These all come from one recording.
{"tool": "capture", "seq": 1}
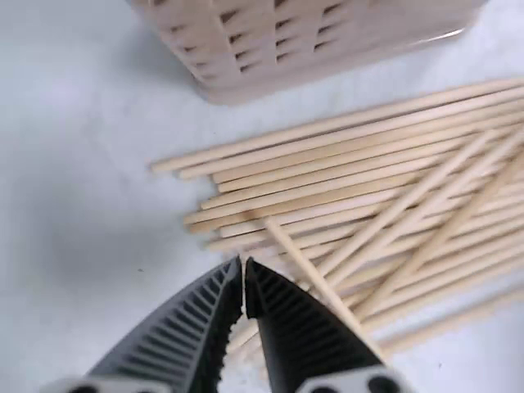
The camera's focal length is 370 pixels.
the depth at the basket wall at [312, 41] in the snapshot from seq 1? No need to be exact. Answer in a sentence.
The distance between the lens and the basket wall at [312, 41] in the snapshot from seq 1 is 0.15 m.
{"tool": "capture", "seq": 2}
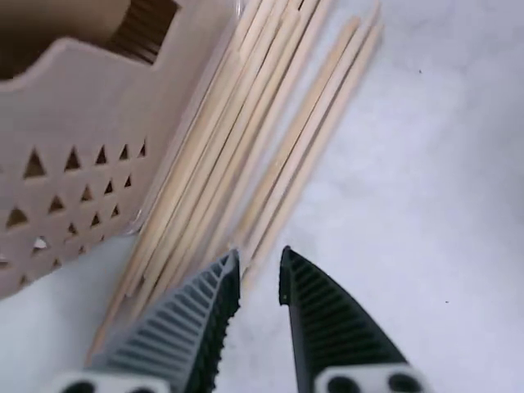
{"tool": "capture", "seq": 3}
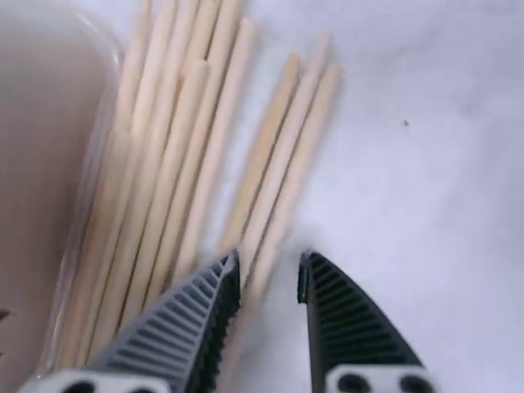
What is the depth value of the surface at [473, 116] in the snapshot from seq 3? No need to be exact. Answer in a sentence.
The surface at [473, 116] in the snapshot from seq 3 sits 0.11 m from the camera.
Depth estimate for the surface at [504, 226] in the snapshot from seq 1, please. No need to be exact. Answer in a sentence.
The camera's distance to the surface at [504, 226] in the snapshot from seq 1 comes out to 0.18 m.
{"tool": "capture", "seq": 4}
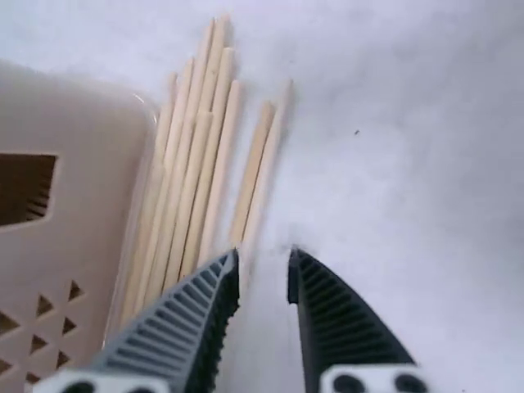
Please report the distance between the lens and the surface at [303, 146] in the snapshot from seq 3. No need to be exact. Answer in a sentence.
The distance between the lens and the surface at [303, 146] in the snapshot from seq 3 is 0.12 m.
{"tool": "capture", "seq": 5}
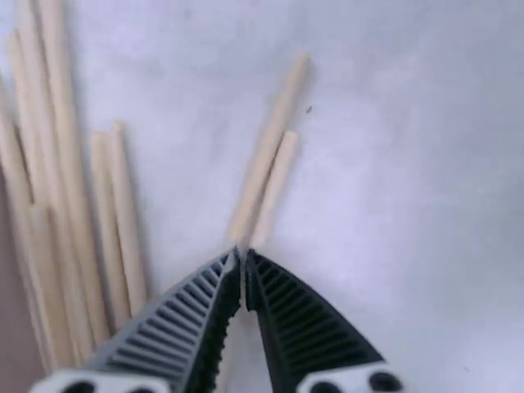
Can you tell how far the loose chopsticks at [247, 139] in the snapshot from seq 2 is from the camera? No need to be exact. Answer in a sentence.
Seen from the camera, the loose chopsticks at [247, 139] in the snapshot from seq 2 lies at a depth of 0.19 m.
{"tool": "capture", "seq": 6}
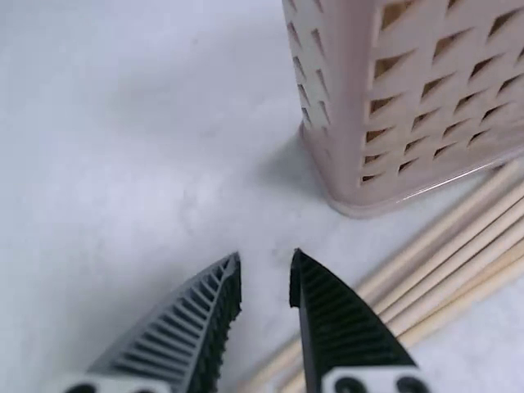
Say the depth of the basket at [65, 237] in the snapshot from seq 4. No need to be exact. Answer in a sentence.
The camera is separated from the basket at [65, 237] in the snapshot from seq 4 by 0.14 m.
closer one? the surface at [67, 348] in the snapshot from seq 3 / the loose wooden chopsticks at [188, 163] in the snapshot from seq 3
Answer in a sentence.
Of the surface at [67, 348] in the snapshot from seq 3 and the loose wooden chopsticks at [188, 163] in the snapshot from seq 3, the one in front from the camera's view is the loose wooden chopsticks at [188, 163] in the snapshot from seq 3.
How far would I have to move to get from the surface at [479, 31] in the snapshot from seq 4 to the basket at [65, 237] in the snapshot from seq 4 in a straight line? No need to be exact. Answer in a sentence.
From the surface at [479, 31] in the snapshot from seq 4 to the basket at [65, 237] in the snapshot from seq 4 it is 0.17 m.
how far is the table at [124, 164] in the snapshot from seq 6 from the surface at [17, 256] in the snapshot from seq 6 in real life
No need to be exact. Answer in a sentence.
Measured point to point, the surface at [17, 256] in the snapshot from seq 6 and the table at [124, 164] in the snapshot from seq 6 are 0.08 m apart.
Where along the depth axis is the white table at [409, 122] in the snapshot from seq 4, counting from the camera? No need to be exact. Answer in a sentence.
The picture puts the white table at [409, 122] in the snapshot from seq 4 at a depth of 0.15 m.
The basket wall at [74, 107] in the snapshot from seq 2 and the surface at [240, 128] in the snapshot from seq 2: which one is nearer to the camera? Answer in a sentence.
Of the basket wall at [74, 107] in the snapshot from seq 2 and the surface at [240, 128] in the snapshot from seq 2, the one in front from the camera's view is the basket wall at [74, 107] in the snapshot from seq 2.
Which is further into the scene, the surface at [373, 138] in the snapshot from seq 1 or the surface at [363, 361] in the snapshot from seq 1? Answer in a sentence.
Between the surface at [363, 361] in the snapshot from seq 1 and the surface at [373, 138] in the snapshot from seq 1, the one that lies farther from the camera is the surface at [373, 138] in the snapshot from seq 1.
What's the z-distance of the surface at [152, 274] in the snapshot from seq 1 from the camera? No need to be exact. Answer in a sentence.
The camera is separated from the surface at [152, 274] in the snapshot from seq 1 by 0.19 m.
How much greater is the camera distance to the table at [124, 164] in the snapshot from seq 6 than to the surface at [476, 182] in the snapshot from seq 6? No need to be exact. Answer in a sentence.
The depth gap between the surface at [476, 182] in the snapshot from seq 6 and the farther table at [124, 164] in the snapshot from seq 6 is 0.05 m.
